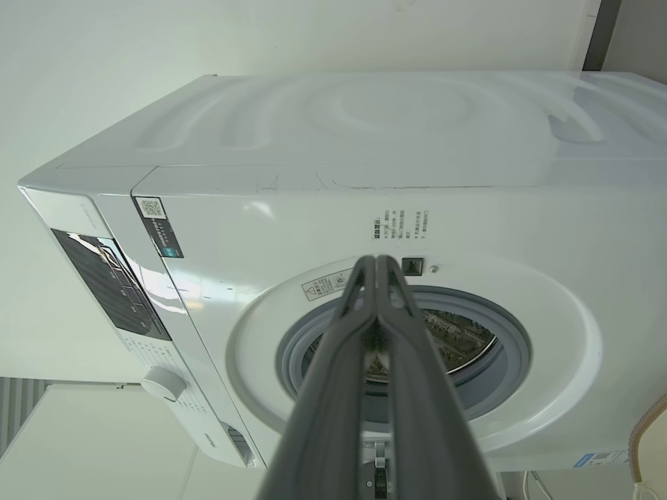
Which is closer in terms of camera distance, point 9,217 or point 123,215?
point 123,215

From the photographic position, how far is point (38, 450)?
4.156 ft

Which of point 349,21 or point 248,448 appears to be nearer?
point 248,448

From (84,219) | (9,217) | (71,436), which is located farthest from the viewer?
(71,436)

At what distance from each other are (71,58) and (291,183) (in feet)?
2.689

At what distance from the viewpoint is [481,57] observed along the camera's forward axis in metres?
0.713

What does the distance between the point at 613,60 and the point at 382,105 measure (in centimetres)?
60.0

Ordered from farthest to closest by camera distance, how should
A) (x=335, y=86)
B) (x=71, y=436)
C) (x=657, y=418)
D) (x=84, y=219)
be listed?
(x=71, y=436)
(x=335, y=86)
(x=657, y=418)
(x=84, y=219)

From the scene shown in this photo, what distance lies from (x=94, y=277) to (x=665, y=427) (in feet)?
2.415

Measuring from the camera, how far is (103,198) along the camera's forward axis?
1.010ft

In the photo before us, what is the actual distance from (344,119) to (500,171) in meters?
0.214

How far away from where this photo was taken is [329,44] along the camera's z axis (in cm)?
73.0

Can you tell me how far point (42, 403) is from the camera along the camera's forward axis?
1.449 meters

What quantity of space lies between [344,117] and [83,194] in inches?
11.24

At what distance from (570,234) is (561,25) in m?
0.653

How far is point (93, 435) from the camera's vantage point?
50.90 inches

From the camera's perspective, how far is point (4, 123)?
2.926 ft

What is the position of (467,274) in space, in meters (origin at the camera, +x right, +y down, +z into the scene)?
(0.140, 0.026, 0.346)

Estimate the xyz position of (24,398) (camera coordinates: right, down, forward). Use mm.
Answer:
(-1290, 624, 1516)

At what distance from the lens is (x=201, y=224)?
31.3 centimetres

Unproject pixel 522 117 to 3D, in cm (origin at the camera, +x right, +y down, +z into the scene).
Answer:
(24.0, -17.0, 40.8)

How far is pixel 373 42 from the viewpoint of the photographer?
71.9 cm

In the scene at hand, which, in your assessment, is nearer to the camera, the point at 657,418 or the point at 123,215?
the point at 123,215
